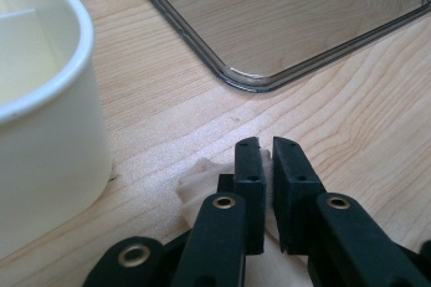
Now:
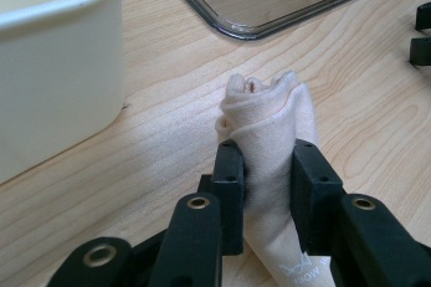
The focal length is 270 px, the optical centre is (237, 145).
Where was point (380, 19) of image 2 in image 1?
[406, 61]
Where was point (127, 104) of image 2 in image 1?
[115, 176]
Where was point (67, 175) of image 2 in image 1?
[33, 272]
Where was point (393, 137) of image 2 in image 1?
[429, 205]
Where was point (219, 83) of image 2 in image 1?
[224, 145]
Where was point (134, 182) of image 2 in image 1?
hidden
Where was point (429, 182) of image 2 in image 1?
out of view
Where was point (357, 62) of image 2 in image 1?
[382, 113]
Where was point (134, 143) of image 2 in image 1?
[120, 225]
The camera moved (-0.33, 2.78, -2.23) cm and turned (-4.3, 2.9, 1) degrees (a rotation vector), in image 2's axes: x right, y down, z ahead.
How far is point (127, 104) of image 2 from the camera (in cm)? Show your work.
Match in image 1: (115, 176)
Lens distortion: small
Corrected for the turn = (115, 176) rotated by (4.3, -2.9, -1) degrees = (99, 158)
Disparity in y = 158 - 104 = 54 px
Pixels from centre = 158 - 145 = 13 px
Depth = (focal length * move down - pixels from centre * move ahead) / disparity = (270 * 2.78 - 13 * (-2.23)) / 54 = (750.6 - (-28.99)) / 54 = 779.59 / 54 = 14.4 cm
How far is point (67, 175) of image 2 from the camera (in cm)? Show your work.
Match in image 1: (33, 272)
Lens distortion: small
Corrected for the turn = (33, 272) rotated by (4.3, -2.9, -1) degrees = (20, 256)
Disparity in y = 256 - 175 = 81 px
Pixels from centre = 256 - 145 = 111 px
Depth = (focal length * move down - pixels from centre * move ahead) / disparity = (270 * 2.78 - 111 * (-2.23)) / 81 = (750.6 - (-247.53)) / 81 = 998.13 / 81 = 12.3 cm
